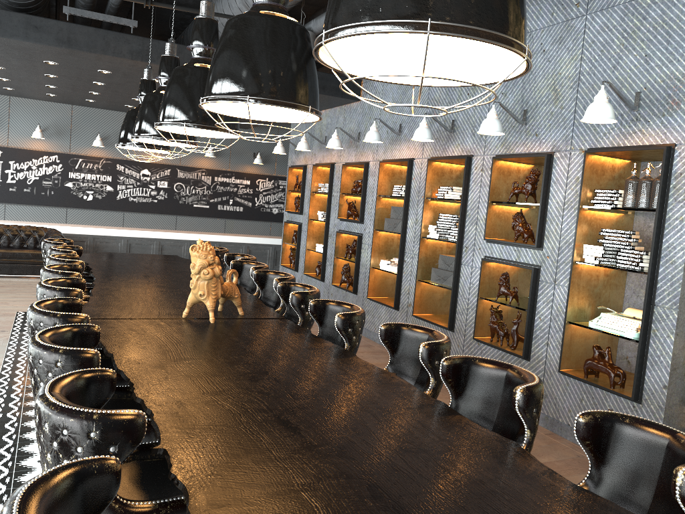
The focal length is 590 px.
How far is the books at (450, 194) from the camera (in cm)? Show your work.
Edge pixels: (435, 194), (461, 194)
Physical size ≈ 28.6 cm
Size in the image = 461 - 435 = 26 px
Depth = focal length · physical size / size in the image = 590 · 28.6 / 26 = 649.0 cm
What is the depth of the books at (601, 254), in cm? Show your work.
Edge pixels: (583, 253), (616, 253)
Physical size ≈ 26.6 cm
Size in the image = 616 - 583 = 33 px
Depth = focal length · physical size / size in the image = 590 · 26.6 / 33 = 475.6 cm
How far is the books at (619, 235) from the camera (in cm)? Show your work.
Edge pixels: (599, 233), (639, 237)
Physical size ≈ 31.8 cm
Size in the image = √((639 - 599)² + (237 - 233)²) = 40 px
Depth = focal length · physical size / size in the image = 590 · 31.8 / 40 = 469.1 cm
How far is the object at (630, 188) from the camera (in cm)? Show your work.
Edge pixels: (635, 162), (629, 208)
Physical size ≈ 34.7 cm
Size in the image = √((635 - 629)² + (208 - 162)²) = 46 px
Depth = focal length · physical size / size in the image = 590 · 34.7 / 46 = 445.1 cm
